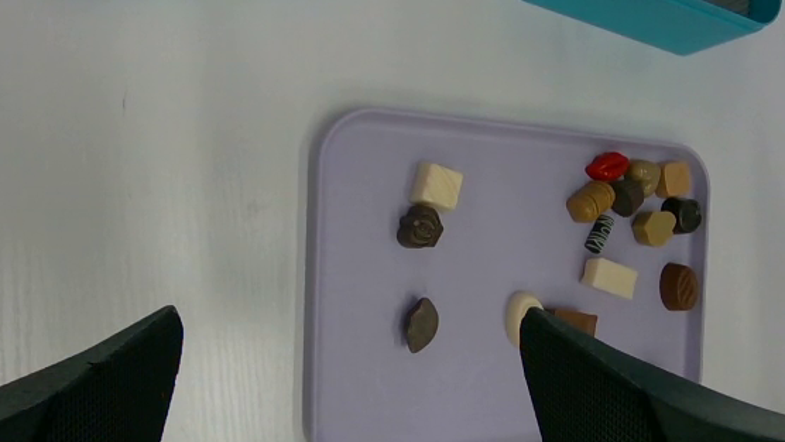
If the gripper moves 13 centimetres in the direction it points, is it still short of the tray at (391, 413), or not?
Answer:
Nope
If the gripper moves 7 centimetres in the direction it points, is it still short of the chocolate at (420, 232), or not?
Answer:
Yep
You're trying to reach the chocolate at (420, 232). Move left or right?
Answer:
right
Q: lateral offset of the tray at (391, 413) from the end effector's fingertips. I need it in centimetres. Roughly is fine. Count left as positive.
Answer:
-2
